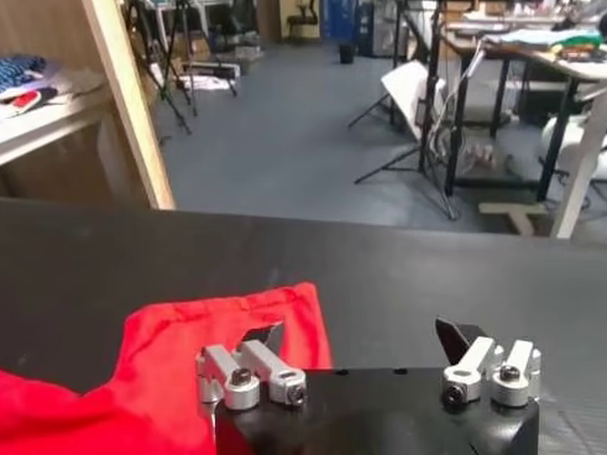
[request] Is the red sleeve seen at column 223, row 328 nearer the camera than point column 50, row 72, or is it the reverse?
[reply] The red sleeve seen at column 223, row 328.
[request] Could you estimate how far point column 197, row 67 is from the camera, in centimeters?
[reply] ~467.9 centimeters.
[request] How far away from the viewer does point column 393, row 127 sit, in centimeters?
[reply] ~309.9 centimeters.
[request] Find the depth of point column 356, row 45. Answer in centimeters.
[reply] ~580.5 centimeters.
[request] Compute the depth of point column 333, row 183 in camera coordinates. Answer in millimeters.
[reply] ~2345 millimeters.
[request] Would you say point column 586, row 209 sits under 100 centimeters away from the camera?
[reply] No.
